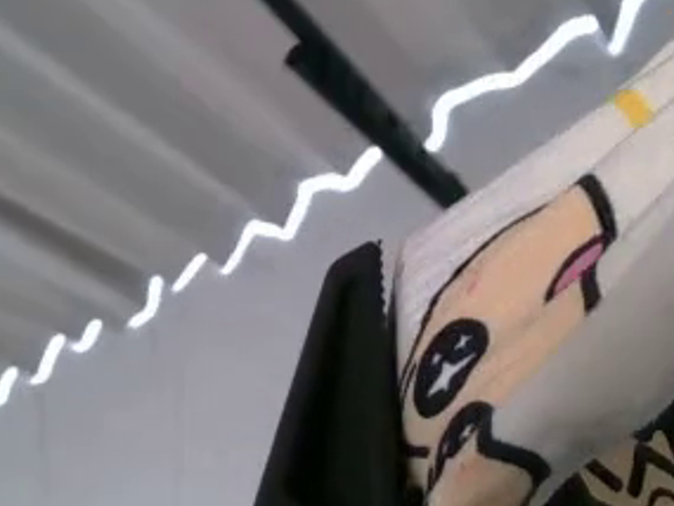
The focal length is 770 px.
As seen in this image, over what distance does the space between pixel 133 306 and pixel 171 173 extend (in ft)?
1.392

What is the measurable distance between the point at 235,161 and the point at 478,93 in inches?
20.49

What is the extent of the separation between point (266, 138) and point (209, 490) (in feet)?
2.374

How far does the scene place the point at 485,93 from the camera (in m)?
1.518

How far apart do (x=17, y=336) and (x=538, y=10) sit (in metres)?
1.474

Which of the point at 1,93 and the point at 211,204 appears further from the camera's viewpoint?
the point at 211,204

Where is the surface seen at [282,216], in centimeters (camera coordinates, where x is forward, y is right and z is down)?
(170.4, -12.5, -7.8)

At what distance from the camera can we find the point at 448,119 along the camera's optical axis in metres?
1.547

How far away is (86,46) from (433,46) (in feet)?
2.093

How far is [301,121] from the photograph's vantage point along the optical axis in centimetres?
158.1

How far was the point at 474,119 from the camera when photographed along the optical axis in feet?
4.944

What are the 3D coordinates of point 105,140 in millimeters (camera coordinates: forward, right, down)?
(1524, -465, -222)

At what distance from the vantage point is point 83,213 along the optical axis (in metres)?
1.671

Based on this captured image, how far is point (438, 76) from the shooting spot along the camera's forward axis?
1.526m

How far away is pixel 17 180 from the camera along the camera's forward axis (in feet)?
5.146

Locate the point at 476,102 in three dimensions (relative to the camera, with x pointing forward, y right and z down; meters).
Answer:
(1.525, 0.271, -0.293)

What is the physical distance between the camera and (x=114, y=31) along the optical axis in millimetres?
1339

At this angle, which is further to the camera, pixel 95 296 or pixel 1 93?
pixel 95 296

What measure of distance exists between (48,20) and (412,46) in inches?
25.60

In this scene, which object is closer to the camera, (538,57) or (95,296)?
(538,57)

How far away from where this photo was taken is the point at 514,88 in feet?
4.854
